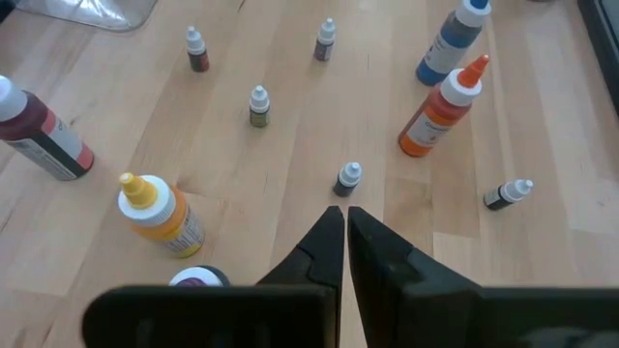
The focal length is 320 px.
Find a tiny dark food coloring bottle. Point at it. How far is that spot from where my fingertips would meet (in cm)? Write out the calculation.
Where the fingertips would meet: pixel (339, 226), depth ≈ 10.9 cm
Tiny dark food coloring bottle: pixel (510, 192), depth ≈ 28.0 cm
Ahead = object depth − fingertip depth = 28.0 − 10.9 = 17.1 cm
Right of the fingertips ≈ 16.9 cm
Down from the fingertips ≈ 0.0 cm
Total distance = √(ahead² + right² + down²) = √(17.1² + 16.9² + 0.0²) = 24.0 cm
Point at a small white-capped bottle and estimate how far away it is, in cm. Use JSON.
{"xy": [258, 101], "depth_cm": 28.1}
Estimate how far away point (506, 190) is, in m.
0.282
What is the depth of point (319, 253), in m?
0.072
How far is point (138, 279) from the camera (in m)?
0.239
